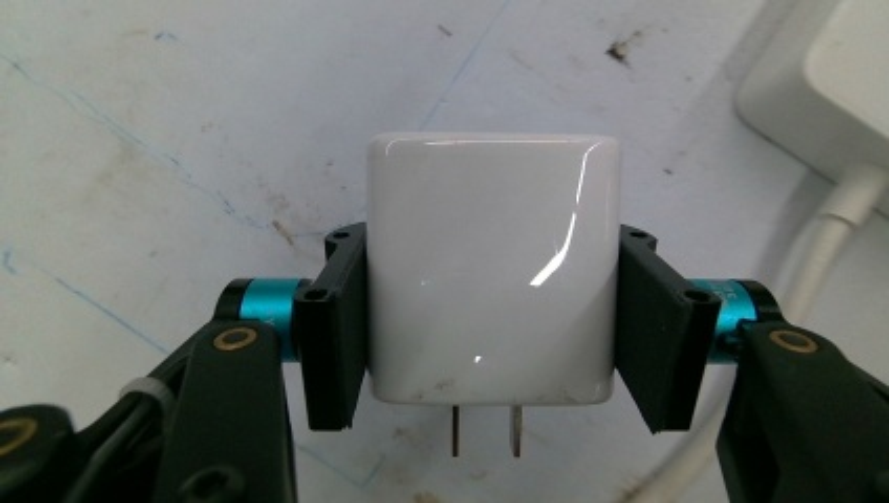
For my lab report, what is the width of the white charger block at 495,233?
about 1.9 inches
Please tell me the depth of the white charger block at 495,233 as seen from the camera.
about 3.4 inches
